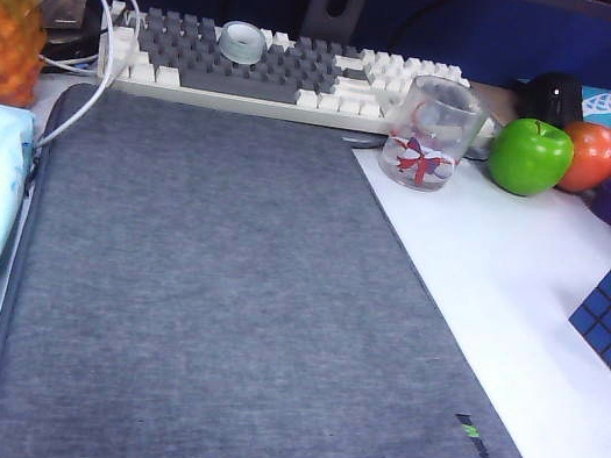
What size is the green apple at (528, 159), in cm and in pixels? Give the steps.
Physical size ≈ 7.7 cm
Endpoints: (514, 192), (545, 123)
Size in pixels = sqrt((545 - 514)^2 + (192 - 123)^2) = 76 px
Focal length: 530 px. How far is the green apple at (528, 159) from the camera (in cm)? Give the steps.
Depth = focal length * physical size / size in pixels = 530 * 7.7 / 76 = 53.7 cm
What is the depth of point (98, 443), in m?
0.231
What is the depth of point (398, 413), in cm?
28.8
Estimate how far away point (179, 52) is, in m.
0.537
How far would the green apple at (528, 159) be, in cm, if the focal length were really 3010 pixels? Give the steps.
Depth = focal length * physical size / size in pixels = 3010 * 7.7 / 76 = 305.0 cm
